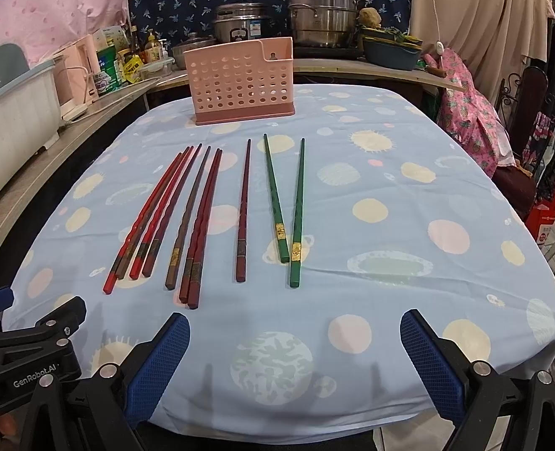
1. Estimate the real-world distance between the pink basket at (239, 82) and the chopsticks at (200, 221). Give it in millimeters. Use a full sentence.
As the crow flies, the pink basket at (239, 82) to the chopsticks at (200, 221) is 281 mm.
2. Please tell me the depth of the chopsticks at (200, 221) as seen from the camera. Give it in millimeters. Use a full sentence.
The distance between the camera and the chopsticks at (200, 221) comes out to 247 mm.
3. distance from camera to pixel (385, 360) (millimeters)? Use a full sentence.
The distance between the camera and pixel (385, 360) comes out to 142 mm.
